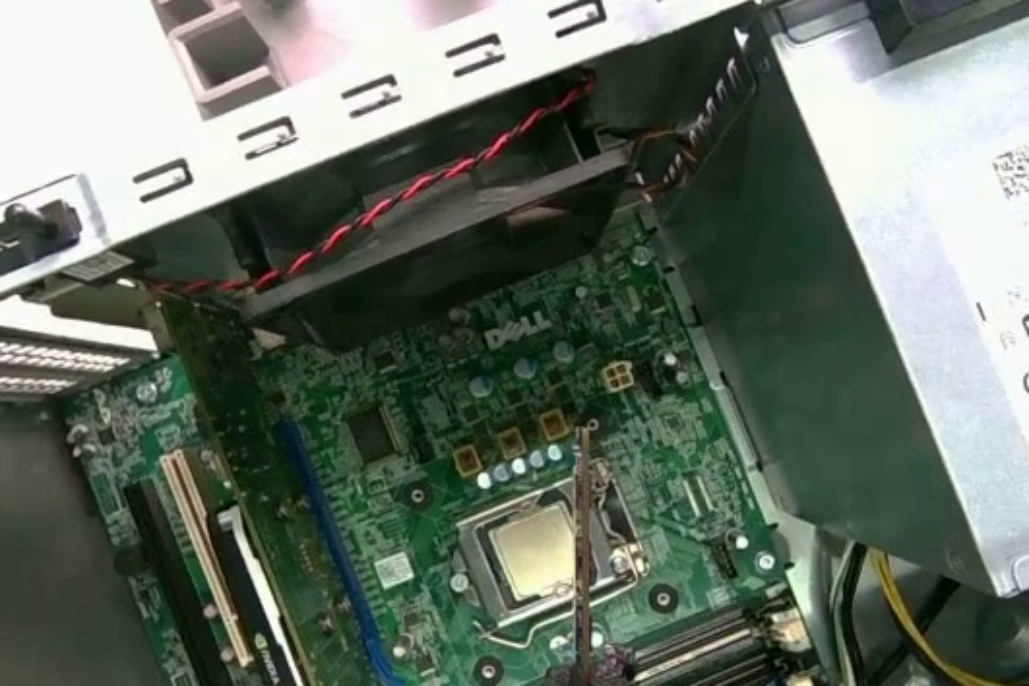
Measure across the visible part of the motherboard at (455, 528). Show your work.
Real size ~ 24.8 cm
Edge pixels: (134, 588), (747, 475)
Size in pixels = sqrt((747 - 134)**2 + (588 - 475)**2) = 623 px
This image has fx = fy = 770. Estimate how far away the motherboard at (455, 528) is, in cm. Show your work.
Distance = focal length * real size / size in pixels = 770 * 24.8 / 623 = 30.7 cm
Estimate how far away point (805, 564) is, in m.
0.318
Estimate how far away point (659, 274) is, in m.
0.310
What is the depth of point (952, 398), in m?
0.167
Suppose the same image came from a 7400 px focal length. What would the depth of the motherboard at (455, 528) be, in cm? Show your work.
Distance = focal length * real size / size in pixels = 7400 * 24.8 / 623 = 294.6 cm
